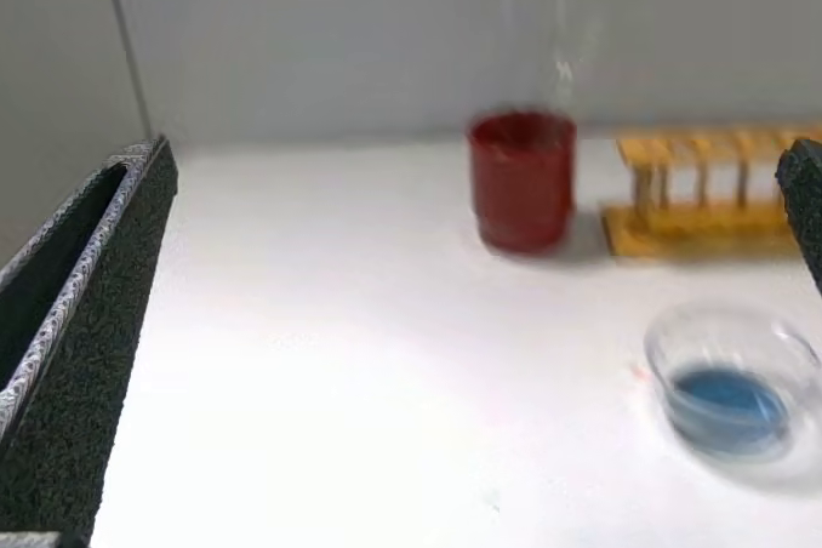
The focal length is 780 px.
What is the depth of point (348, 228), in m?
0.62
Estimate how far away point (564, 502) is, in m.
0.39
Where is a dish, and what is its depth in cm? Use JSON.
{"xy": [775, 338], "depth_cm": 46.7}
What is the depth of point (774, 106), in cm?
74.4
